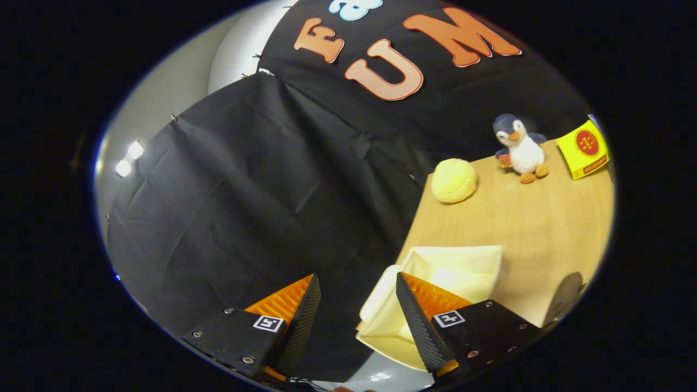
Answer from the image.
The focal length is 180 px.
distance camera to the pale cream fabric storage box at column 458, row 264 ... 31 cm.
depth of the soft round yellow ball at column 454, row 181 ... 48 cm.
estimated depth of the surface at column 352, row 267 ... 87 cm.
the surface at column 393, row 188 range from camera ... 105 cm.
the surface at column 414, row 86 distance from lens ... 54 cm.
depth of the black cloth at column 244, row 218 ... 69 cm.
